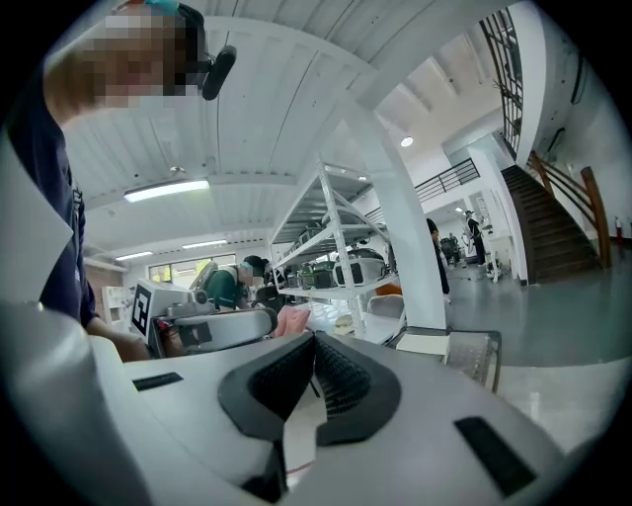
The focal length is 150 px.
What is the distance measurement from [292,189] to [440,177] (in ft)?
18.009

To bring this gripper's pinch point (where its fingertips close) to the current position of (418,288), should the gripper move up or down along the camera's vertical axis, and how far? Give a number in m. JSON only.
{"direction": "down", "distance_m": 0.167}

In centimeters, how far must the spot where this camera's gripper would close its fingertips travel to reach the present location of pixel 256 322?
6.1

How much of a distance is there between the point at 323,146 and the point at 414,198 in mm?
1324

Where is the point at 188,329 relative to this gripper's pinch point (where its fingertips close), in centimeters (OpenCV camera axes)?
(-12.5, 2.3, 0.8)

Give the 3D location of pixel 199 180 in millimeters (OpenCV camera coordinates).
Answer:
(-1383, -879, 1383)

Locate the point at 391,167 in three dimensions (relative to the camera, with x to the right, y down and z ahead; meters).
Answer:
(0.520, -0.612, 0.894)

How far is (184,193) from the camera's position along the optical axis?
1.860m

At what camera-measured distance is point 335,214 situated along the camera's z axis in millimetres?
855

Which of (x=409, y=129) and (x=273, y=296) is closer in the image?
(x=273, y=296)

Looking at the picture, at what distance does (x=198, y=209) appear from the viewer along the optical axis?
2400 mm

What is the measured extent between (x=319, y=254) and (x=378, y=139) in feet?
4.586

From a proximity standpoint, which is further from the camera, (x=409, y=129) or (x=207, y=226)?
(x=409, y=129)

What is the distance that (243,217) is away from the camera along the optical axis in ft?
10.932

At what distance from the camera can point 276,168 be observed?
2.031 m

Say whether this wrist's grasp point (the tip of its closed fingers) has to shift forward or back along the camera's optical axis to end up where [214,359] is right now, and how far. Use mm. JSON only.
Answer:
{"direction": "back", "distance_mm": 48}

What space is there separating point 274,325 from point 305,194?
1.142m

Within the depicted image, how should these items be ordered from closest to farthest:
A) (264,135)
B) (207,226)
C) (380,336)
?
(380,336) < (264,135) < (207,226)

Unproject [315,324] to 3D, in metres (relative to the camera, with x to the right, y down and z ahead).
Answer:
(-0.019, 0.754, 1.526)

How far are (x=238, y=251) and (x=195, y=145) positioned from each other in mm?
3679

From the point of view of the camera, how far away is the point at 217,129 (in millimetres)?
1126

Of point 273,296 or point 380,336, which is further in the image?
point 273,296

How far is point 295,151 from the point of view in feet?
5.890

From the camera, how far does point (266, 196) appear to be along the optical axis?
2.696 meters

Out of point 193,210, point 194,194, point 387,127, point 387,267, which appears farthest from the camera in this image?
point 387,127

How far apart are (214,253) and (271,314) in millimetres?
5065

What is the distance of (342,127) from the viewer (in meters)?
1.355
